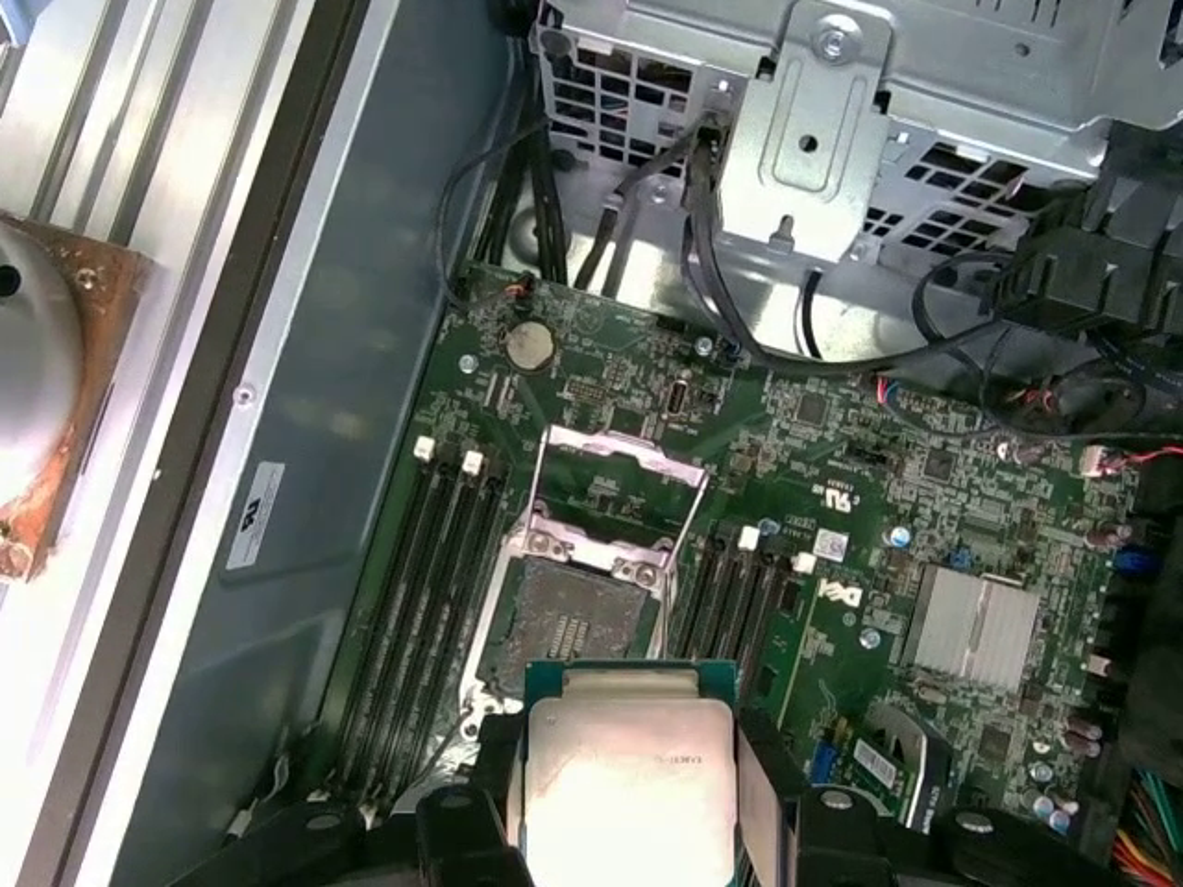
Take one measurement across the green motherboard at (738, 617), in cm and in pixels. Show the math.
Real size ≈ 29.9 cm
Edges: (380, 518), (1073, 710)
Size in pixels = √((1073 − 380)² + (710 − 518)²) = 719 px
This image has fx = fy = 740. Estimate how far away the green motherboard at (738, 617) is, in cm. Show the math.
Distance = focal length × real size ÷ size in pixels = 740 × 29.9 ÷ 719 = 30.8 cm
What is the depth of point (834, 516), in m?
0.31
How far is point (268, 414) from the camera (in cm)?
16.7
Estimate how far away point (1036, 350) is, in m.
0.31
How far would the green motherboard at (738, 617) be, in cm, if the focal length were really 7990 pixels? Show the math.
Distance = focal length × real size ÷ size in pixels = 7990 × 29.9 ÷ 719 = 332.3 cm
